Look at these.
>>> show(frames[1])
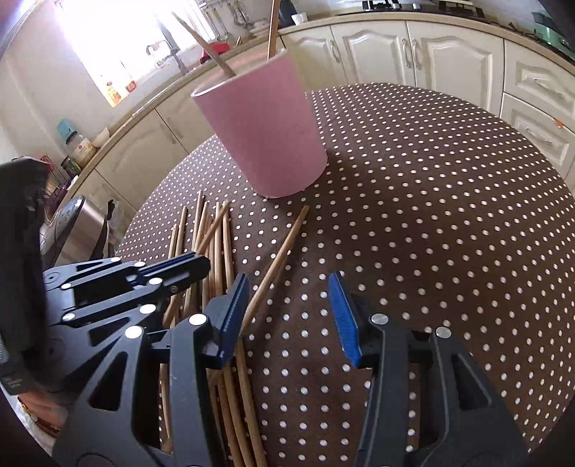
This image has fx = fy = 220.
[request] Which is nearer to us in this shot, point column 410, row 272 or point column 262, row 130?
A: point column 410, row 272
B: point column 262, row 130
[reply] A
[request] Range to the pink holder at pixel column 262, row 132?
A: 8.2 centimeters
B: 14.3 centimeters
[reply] B
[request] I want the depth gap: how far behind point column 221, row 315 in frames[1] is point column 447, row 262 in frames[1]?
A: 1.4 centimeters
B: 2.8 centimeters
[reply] B
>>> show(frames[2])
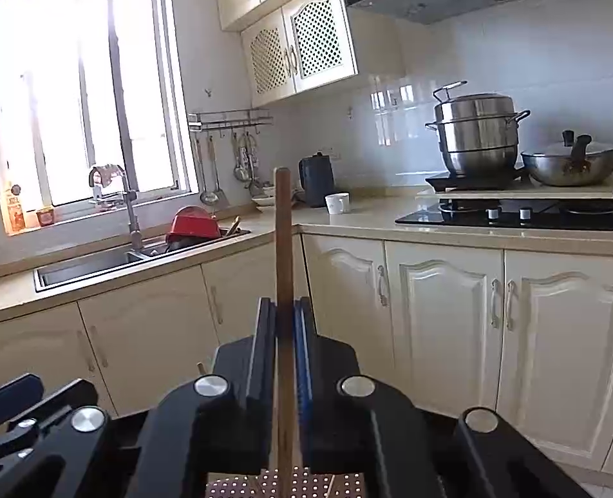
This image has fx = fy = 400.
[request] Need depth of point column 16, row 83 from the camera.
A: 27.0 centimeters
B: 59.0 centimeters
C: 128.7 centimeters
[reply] C
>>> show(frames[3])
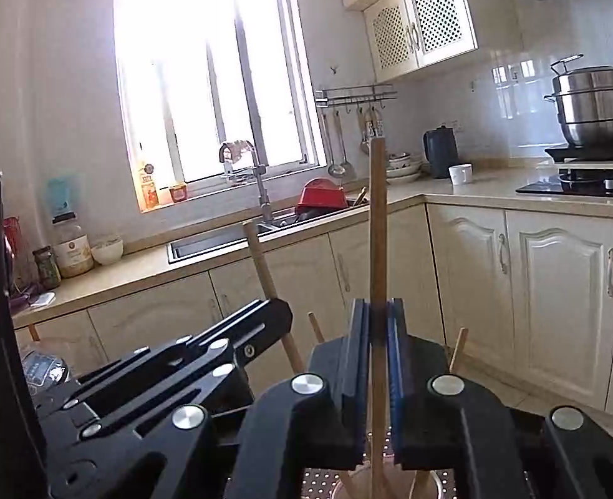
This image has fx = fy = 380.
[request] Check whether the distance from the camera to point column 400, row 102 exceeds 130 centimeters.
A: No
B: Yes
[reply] B
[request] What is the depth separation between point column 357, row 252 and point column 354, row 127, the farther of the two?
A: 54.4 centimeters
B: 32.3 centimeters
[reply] A
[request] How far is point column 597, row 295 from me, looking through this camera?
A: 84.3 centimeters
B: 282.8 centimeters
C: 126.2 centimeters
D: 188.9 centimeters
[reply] A
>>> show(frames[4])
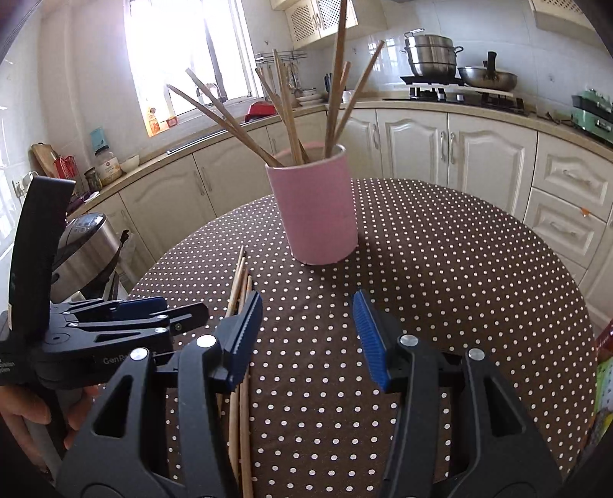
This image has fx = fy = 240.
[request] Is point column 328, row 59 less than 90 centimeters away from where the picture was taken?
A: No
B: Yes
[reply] A
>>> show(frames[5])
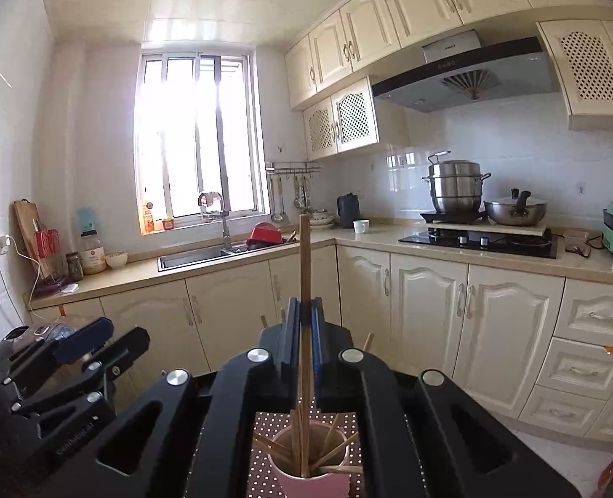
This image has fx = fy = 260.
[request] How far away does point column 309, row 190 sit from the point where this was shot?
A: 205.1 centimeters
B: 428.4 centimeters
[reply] A
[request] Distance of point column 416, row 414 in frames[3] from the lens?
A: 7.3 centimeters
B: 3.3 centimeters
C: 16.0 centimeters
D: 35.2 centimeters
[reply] A
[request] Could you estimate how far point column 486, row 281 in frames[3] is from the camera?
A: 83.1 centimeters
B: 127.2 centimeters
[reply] B
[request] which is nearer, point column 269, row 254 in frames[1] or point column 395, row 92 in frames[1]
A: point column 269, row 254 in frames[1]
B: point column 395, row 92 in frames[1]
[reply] A
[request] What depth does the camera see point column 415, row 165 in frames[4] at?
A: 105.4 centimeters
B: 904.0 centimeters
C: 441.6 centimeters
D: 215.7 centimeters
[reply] A
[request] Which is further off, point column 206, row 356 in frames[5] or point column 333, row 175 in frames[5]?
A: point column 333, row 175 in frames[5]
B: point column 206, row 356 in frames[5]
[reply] A
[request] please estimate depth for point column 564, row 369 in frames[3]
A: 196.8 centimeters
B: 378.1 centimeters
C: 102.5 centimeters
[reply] C
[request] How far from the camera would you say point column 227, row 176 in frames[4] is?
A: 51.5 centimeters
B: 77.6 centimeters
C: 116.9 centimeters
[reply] C
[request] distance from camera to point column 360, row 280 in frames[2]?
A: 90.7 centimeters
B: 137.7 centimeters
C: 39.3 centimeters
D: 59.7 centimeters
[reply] B
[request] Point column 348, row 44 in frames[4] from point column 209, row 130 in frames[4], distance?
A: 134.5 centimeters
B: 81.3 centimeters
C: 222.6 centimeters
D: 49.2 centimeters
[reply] A
